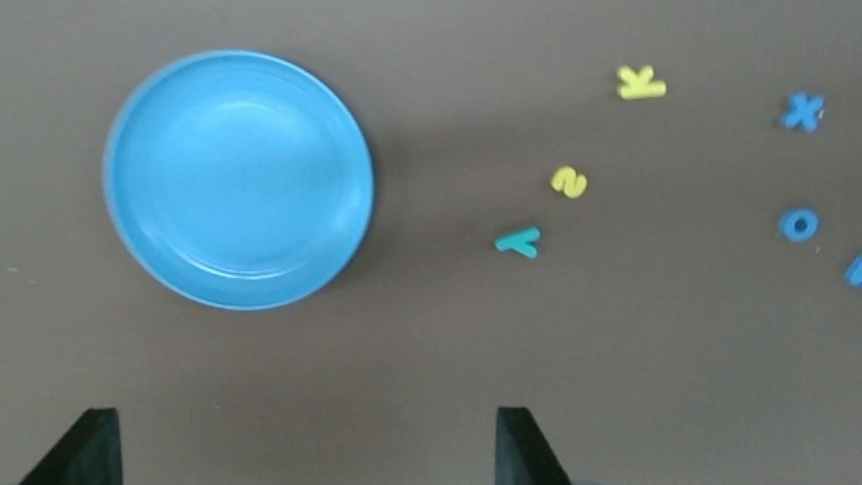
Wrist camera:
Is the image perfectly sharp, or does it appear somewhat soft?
The image appears somewhat soft, with little fine detail visible.
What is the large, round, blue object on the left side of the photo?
It is a plate.
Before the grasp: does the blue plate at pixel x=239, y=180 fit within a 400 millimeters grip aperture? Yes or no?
yes
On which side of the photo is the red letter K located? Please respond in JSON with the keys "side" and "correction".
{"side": "right", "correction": "The letter K is yellow, not red."}
